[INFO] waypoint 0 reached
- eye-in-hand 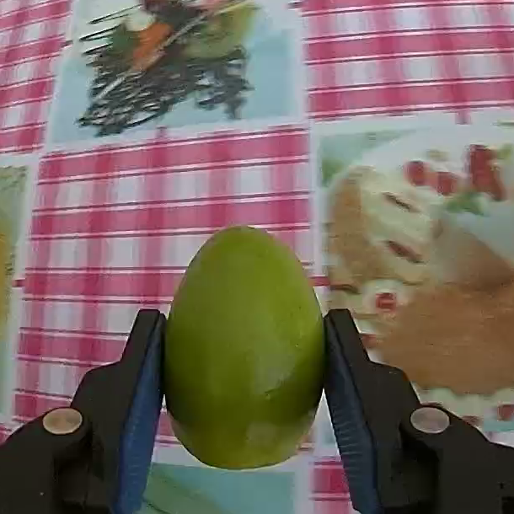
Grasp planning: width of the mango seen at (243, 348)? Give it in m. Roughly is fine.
~0.03m

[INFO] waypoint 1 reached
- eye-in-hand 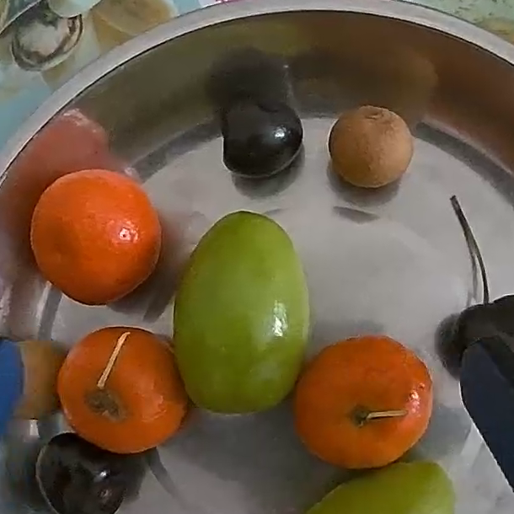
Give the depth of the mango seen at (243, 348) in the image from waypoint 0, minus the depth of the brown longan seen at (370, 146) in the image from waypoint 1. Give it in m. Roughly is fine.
-0.05m

